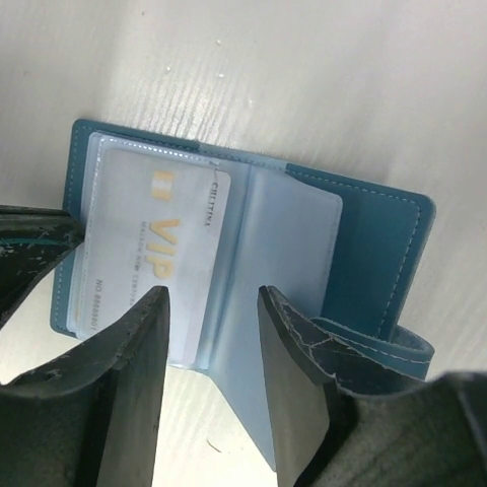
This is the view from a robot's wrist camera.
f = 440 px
Relative to the gripper's fingertips, which is closer, the card holder near (337, 256) or the wallet near (217, 222)? The wallet
To reach the card holder near (337, 256), does the pale credit card near (160, 197) need to go left or right, judging by the image? Right
